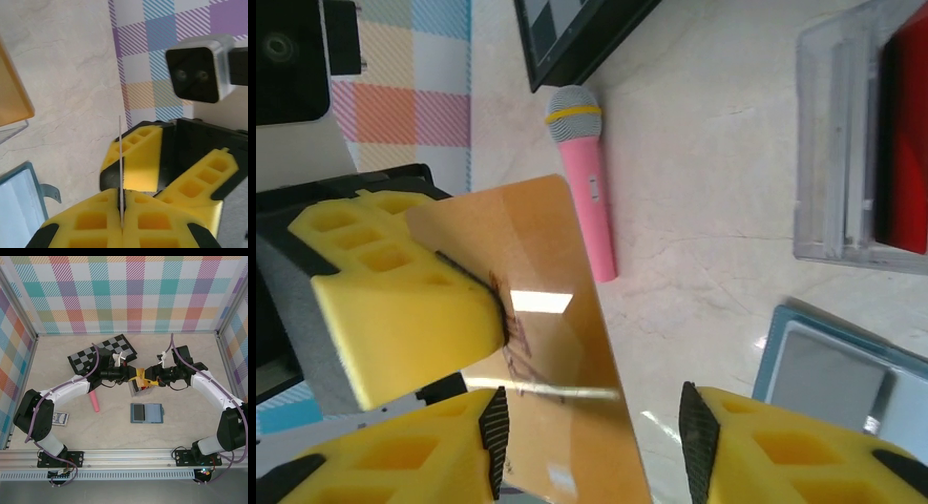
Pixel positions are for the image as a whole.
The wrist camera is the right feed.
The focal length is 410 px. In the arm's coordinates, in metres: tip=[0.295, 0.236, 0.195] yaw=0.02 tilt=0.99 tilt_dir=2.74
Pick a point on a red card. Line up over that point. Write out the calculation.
Red card: pixel (907, 126)
Going straight down, the gripper lands at: (593, 409)
Gap right in the picture ≈ 0.012 m
Gap up in the picture ≈ 0.074 m
Picture right, in the arm's axes = (cos(yaw), sin(yaw)) = (cos(0.02), sin(0.02)) = (1.000, 0.020)
Picture up, in the arm's axes = (-sin(yaw), cos(yaw)) = (-0.020, 1.000)
Move = gap right * picture right + gap up * picture up = 0.012 * (1.000, 0.020) + 0.074 * (-0.020, 1.000) = (0.011, 0.074) m
Target = tip + move = (0.295, 0.236) + (0.011, 0.074) = (0.306, 0.310) m
Length of the move = sqrt(0.011^2 + 0.074^2) = 0.075 m
Already lined up (within 0.02 m)? 0.075 >= 0.02, so no
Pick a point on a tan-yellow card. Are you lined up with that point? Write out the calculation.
Tan-yellow card: pixel (540, 263)
Going straight down, the gripper lands at: (593, 409)
Gap right in the picture ≈ -0.001 m
Gap up in the picture ≈ 0.034 m
Picture right, in the arm's axes = (cos(yaw), sin(yaw)) = (cos(0.02), sin(0.02)) = (1.000, 0.020)
Picture up, in the arm's axes = (-sin(yaw), cos(yaw)) = (-0.020, 1.000)
Move = gap right * picture right + gap up * picture up = -0.001 * (1.000, 0.020) + 0.034 * (-0.020, 1.000) = (-0.002, 0.034) m
Target = tip + move = (0.295, 0.236) + (-0.002, 0.034) = (0.293, 0.270) m
Length of the move = sqrt((-0.002)^2 + 0.034^2) = 0.034 m
Lined up (within 0.02 m)? 0.034 >= 0.02, so no
